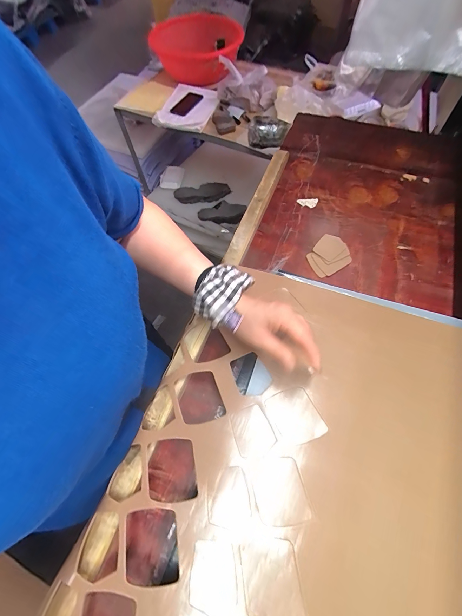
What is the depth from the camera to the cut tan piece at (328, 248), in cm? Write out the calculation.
Edge pixels: (323, 235), (349, 254)
Real span across the view ≈ 6.3 cm
Span in the image = √((349 - 323)² + (254 - 235)²) = 32 px
Focal length ≈ 280 px
Depth = focal length × real span / span in the image = 280 × 6.3 / 32 = 55.1 cm
